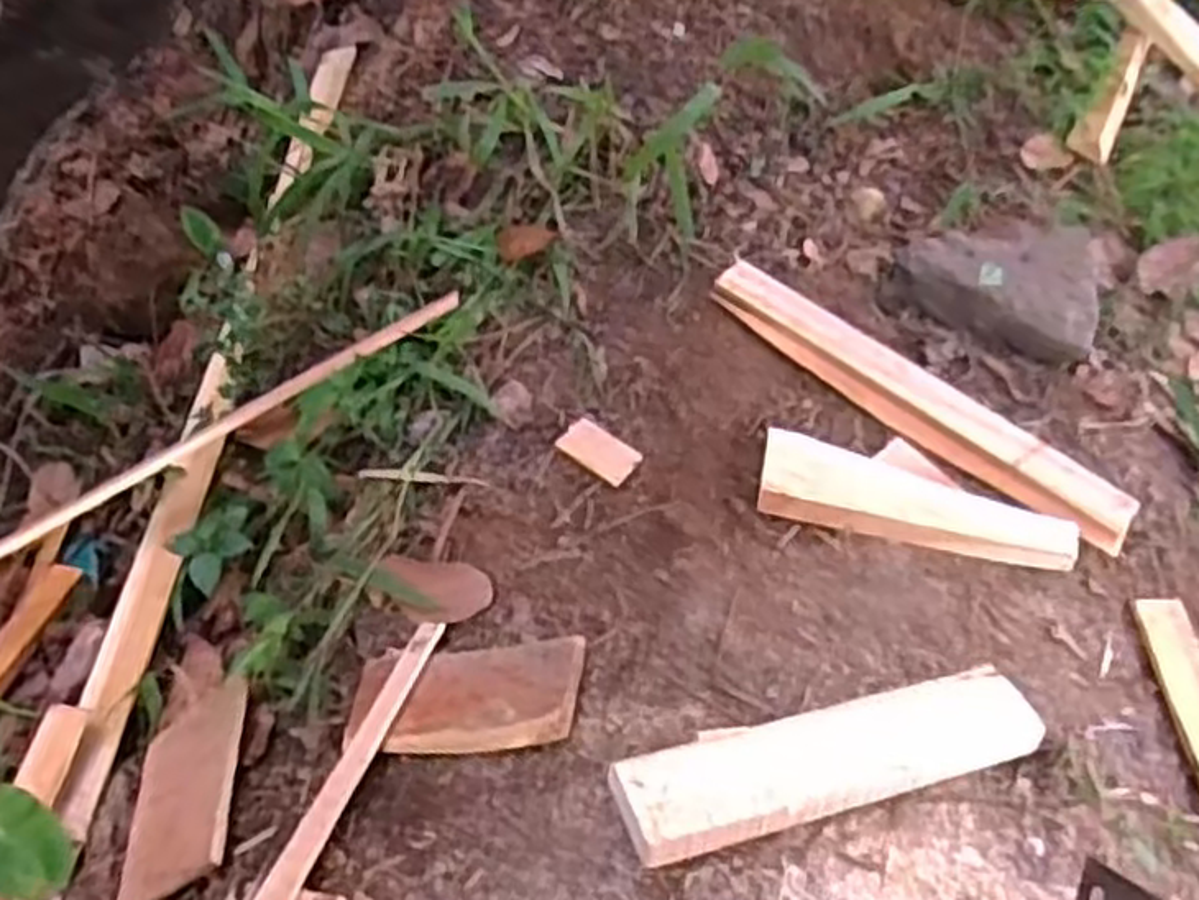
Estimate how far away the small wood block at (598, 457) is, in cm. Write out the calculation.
Edge pixels: (567, 428), (632, 473)
Physical span ≈ 6.8 cm
Apparent span = √((632 − 567)² + (473 − 428)²) = 79 px
Focal length ≈ 1120 px
Depth = focal length × physical span ÷ apparent span = 1120 × 6.8 ÷ 79 = 96.4 cm
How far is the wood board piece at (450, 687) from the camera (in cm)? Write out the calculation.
Edge pixels: (350, 710), (578, 690)
Physical span ≈ 17.1 cm
Apparent span = √((578 − 350)² + (710 − 690)²) = 229 px
Depth = focal length × physical span ÷ apparent span = 1120 × 17.1 ÷ 229 = 83.6 cm
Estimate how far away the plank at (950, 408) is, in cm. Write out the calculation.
Edge pixels: (713, 282), (1128, 532)
Physical span ≈ 41.4 cm
Apparent span = √((1128 − 713)² + (532 − 282)²) = 484 px
Depth = focal length × physical span ÷ apparent span = 1120 × 41.4 ÷ 484 = 95.8 cm
